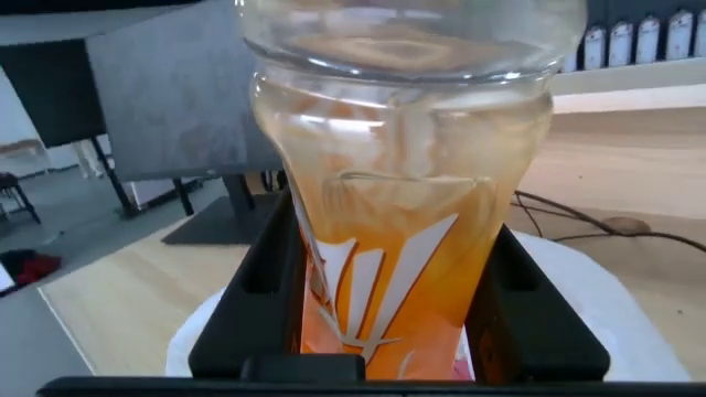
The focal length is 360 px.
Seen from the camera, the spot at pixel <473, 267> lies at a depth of 3.3 inches.
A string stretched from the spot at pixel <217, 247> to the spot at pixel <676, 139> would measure 24.7 inches.
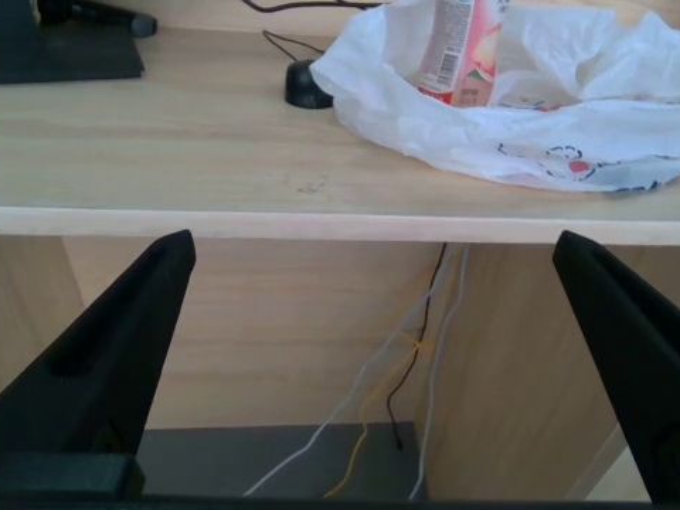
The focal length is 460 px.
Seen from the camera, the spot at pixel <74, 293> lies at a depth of 33.6 inches.
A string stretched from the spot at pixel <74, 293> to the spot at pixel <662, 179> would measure 35.3 inches.
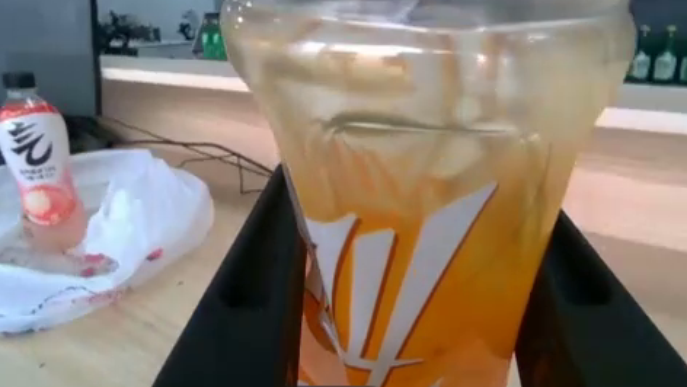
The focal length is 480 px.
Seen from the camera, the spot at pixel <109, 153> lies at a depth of 24.4 inches.
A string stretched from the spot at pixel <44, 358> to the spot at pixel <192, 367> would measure 16.3 inches.
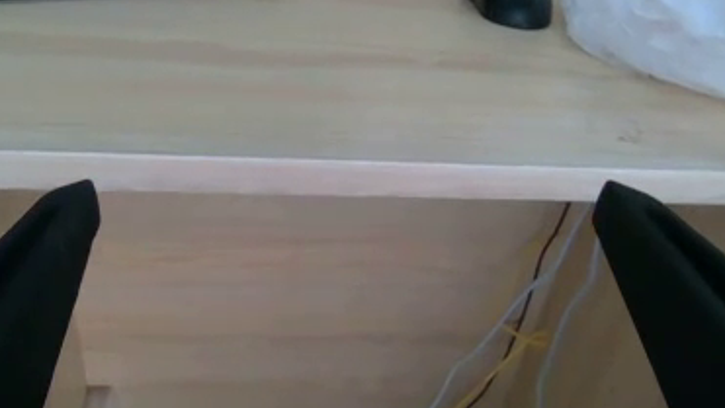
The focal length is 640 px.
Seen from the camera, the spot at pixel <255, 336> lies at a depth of 38.9 inches.
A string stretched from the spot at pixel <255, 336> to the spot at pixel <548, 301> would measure 17.9 inches.
